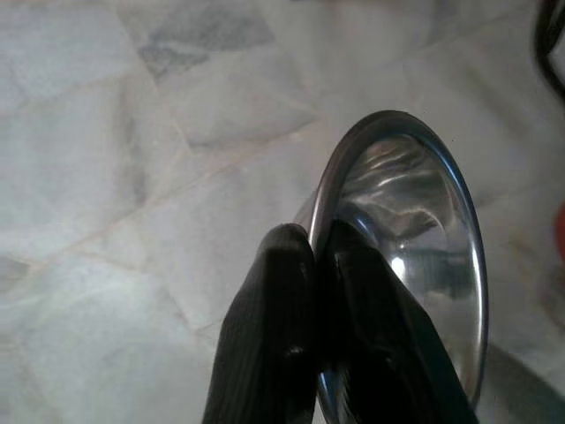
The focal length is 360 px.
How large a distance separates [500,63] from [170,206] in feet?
2.571

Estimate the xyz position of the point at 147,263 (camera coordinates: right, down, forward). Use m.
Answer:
(-0.254, 0.096, 0.661)

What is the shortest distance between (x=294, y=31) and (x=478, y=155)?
1.602 ft

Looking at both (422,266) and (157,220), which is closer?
(422,266)

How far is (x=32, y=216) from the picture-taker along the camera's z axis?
0.665 metres

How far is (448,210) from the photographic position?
0.539 ft

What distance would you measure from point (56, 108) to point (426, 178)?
754 mm

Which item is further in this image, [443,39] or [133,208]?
[443,39]

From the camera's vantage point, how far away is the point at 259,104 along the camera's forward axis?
27.54 inches

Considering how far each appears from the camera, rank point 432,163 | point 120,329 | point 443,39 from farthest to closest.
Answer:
1. point 443,39
2. point 120,329
3. point 432,163

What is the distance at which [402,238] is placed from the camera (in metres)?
0.167

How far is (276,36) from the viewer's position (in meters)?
0.739

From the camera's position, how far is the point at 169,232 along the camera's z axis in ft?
2.191

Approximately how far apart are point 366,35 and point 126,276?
2.328 feet

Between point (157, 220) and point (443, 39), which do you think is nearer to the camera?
point (157, 220)

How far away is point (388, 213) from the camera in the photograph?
160 millimetres

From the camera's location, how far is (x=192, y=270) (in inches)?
26.06

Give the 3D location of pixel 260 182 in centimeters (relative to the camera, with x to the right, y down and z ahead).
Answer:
(-4.7, -5.5, 68.0)

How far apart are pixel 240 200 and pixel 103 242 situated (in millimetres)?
264

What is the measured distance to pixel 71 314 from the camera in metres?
0.649

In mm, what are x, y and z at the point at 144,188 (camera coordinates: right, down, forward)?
(-265, -43, 675)

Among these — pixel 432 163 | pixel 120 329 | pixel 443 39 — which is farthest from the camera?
pixel 443 39

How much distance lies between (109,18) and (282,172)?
1.532 ft
